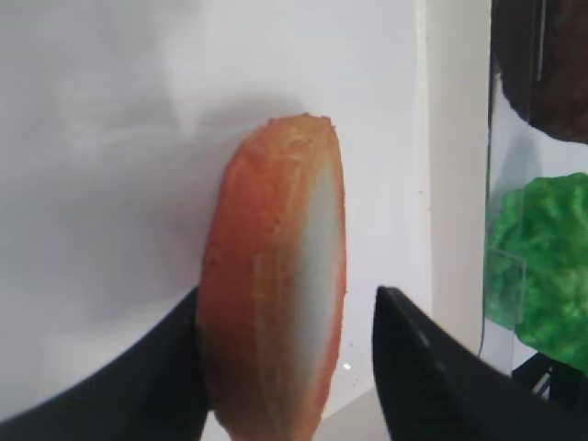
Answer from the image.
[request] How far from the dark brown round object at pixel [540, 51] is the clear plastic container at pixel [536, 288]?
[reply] Estimated: 5.1 in.
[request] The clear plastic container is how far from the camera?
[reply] It's 9.5 in away.
